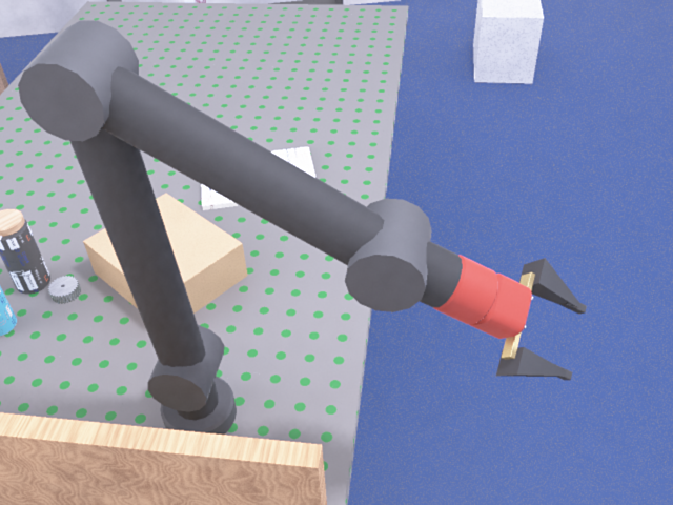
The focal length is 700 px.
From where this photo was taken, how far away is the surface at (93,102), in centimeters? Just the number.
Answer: 62.8
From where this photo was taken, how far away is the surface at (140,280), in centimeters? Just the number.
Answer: 80.2
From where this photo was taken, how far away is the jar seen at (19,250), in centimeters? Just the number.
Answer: 116.3
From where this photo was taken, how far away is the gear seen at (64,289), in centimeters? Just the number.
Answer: 121.2
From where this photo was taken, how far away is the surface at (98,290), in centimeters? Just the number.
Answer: 123.4
